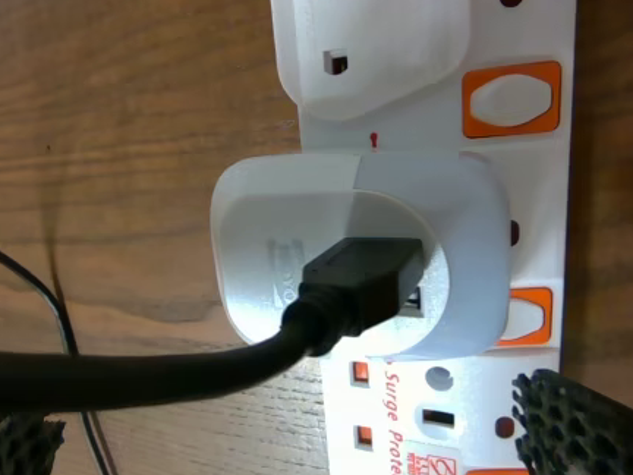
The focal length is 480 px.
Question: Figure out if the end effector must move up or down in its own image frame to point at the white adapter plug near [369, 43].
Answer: Up

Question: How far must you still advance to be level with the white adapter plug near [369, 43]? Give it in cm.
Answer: 5.2 centimetres

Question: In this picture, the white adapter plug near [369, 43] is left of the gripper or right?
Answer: Right

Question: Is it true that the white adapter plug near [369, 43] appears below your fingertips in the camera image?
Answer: No

